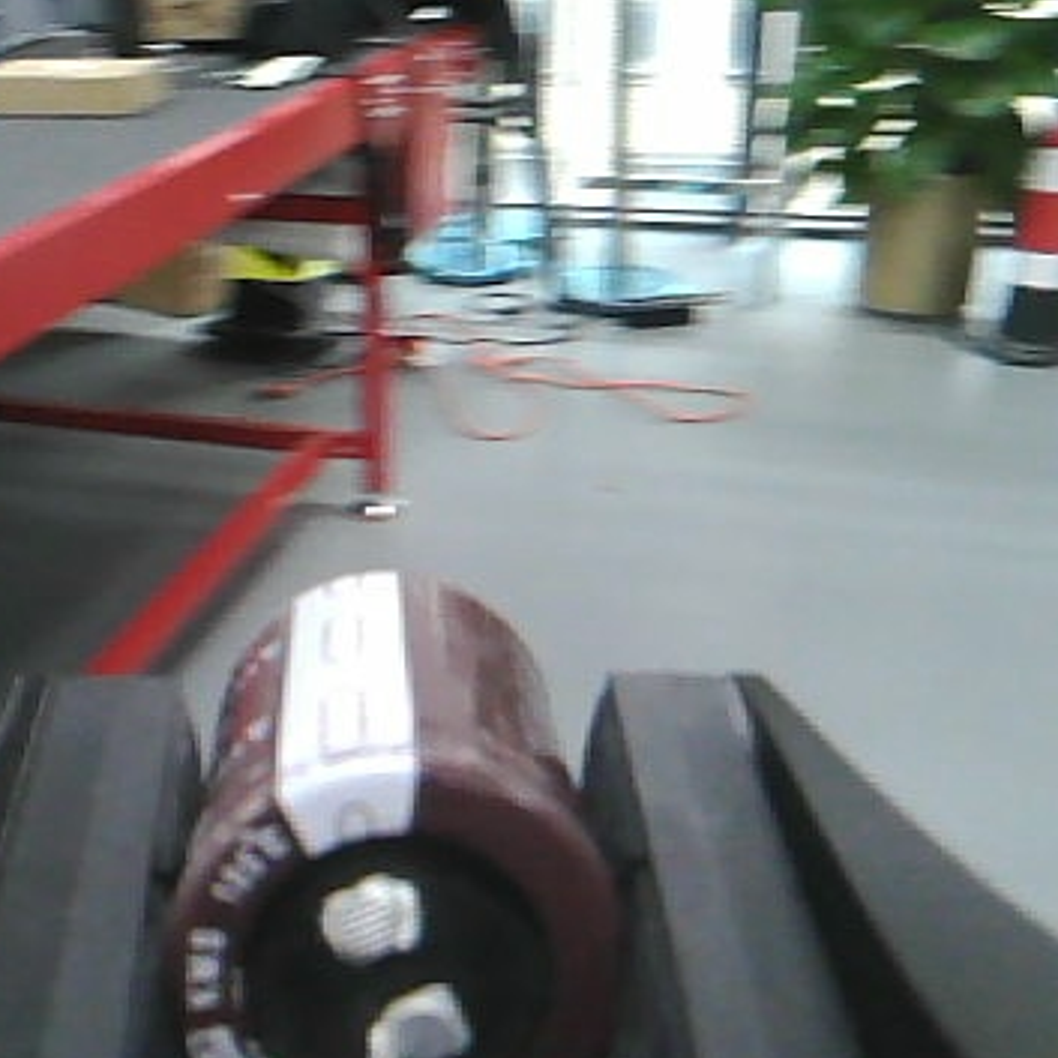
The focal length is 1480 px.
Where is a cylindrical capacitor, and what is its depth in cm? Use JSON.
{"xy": [391, 861], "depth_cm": 9.5}
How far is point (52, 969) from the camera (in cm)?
8.5
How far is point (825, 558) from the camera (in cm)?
233.9
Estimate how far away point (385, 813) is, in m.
0.095
